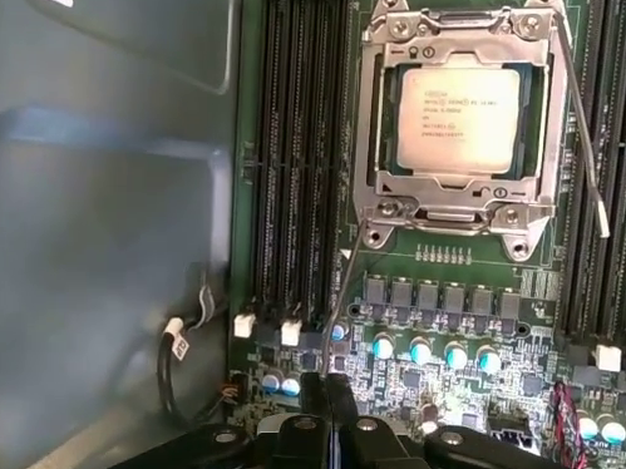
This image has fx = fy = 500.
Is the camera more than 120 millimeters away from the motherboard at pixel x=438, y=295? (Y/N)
Y
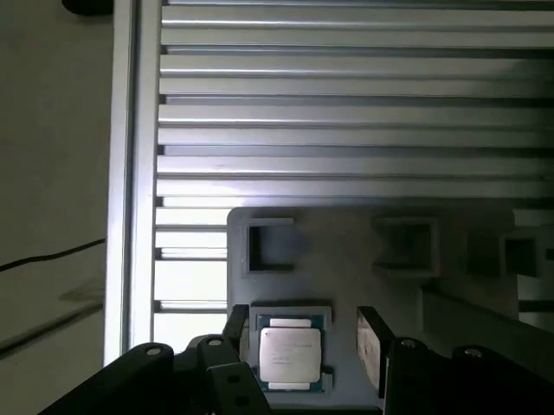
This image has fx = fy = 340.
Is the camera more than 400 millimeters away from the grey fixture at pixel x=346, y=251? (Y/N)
N
